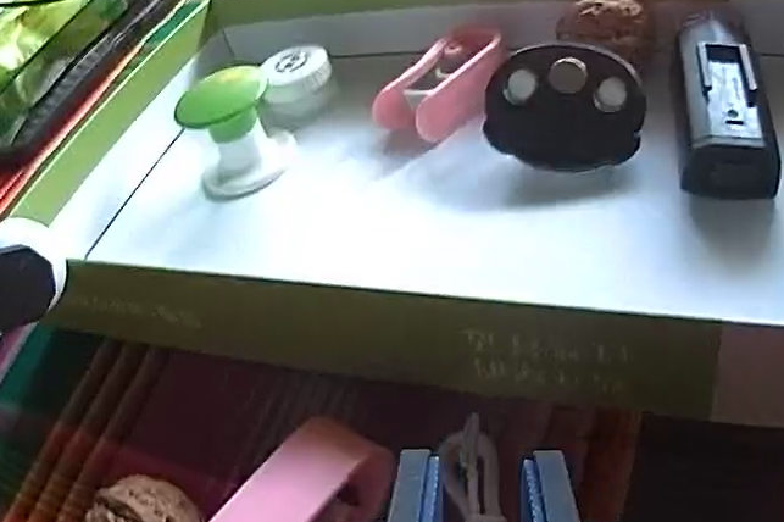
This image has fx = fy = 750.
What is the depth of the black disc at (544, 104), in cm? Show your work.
True span: about 4.6 cm
Opposite edges: (486, 99), (645, 115)
Apparent span = sqrt((645 - 486)^2 + (115 - 99)^2) = 160 px
Depth = focal length * true span / apparent span = 750 * 4.6 / 160 = 21.6 cm
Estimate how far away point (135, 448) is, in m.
0.18
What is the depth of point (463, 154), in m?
0.23
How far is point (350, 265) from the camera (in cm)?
20.9
